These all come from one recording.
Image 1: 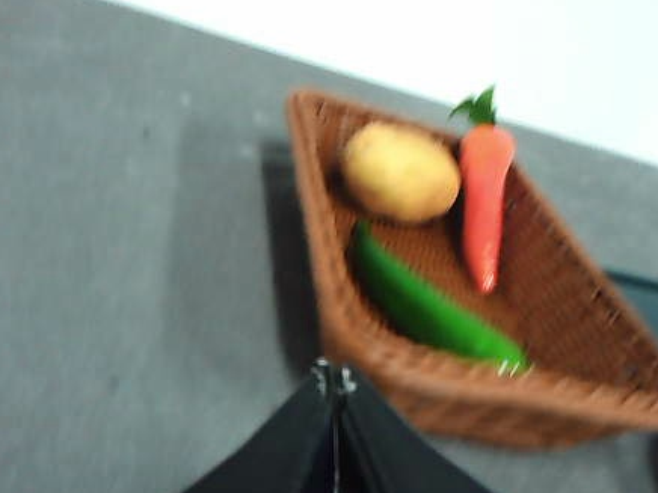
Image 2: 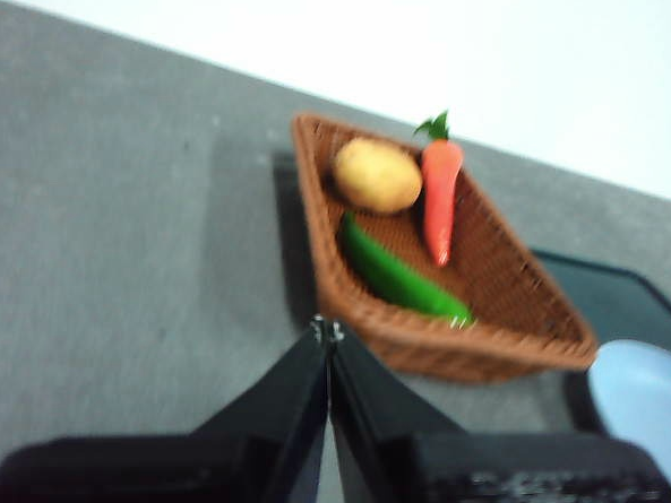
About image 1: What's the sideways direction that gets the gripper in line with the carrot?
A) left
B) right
B)
